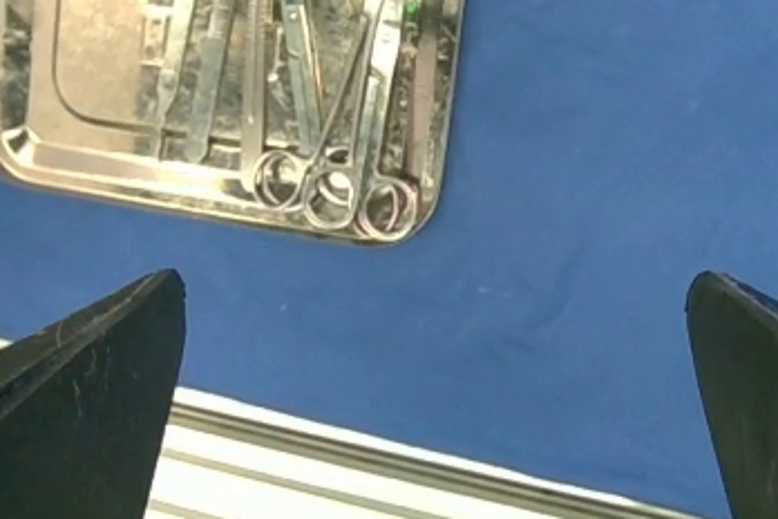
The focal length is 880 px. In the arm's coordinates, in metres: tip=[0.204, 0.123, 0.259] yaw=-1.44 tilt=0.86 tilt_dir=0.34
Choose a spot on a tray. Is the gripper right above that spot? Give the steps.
Tray: pixel (293, 112)
Spot straight below the gripper: (571, 209)
Gap right in the picture ≈ -0.128 m
Gap up in the picture ≈ 0.044 m
Picture right, in the arm's axes = (cos(yaw), sin(yaw)) = (cos(-1.44), sin(-1.44)) = (0.130, -0.991)
Picture up, in the arm's axes = (-sin(yaw), cos(yaw)) = (0.991, 0.130)
Move = gap right × picture right + gap up × picture up = -0.128 × (0.130, -0.991) + 0.044 × (0.991, 0.130) = (0.027, 0.133) m
Target = tip + move = (0.204, 0.123) + (0.027, 0.133) = (0.231, 0.256) m
Length of the move = √(0.027² + 0.133²) = 0.136 m
Lined up (within 0.02 m)? 0.136 ≥ 0.02, so no
